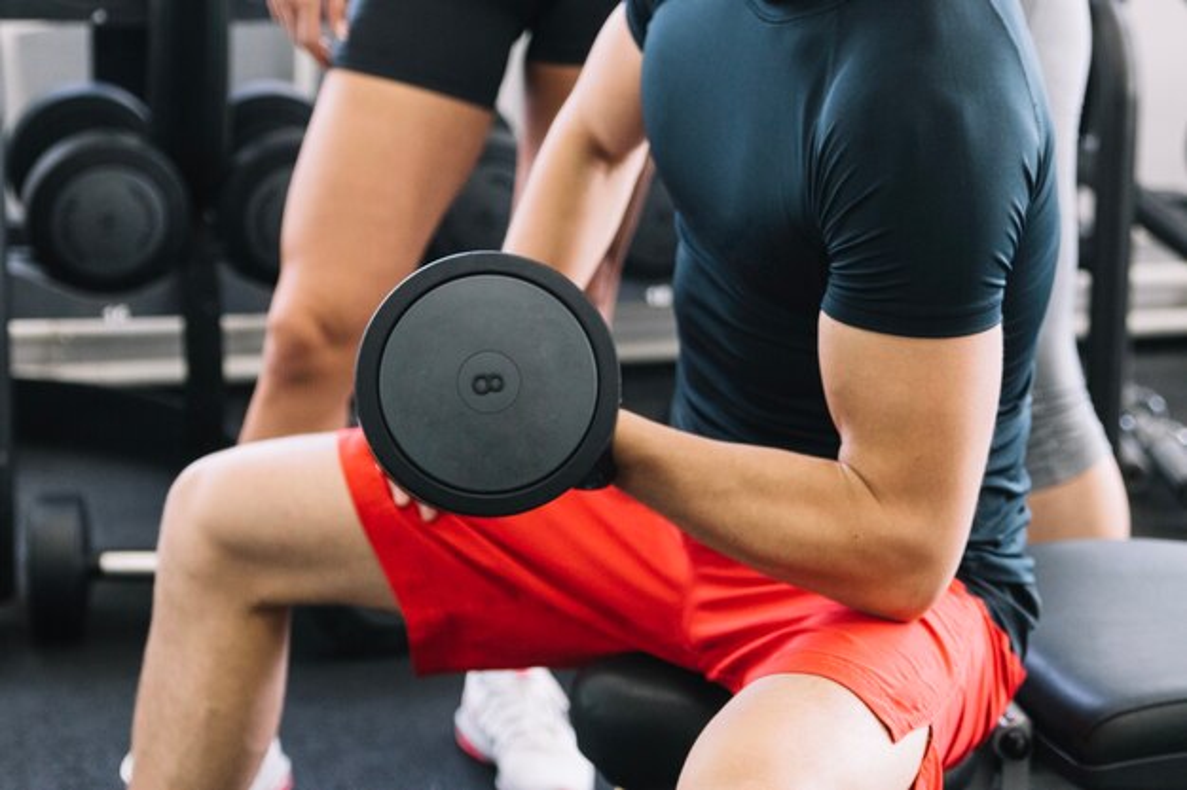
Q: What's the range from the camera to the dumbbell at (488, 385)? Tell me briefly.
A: Roughly 1.7 metres.
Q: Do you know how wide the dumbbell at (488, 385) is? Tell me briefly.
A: Around 0.2 metres, I'd say.
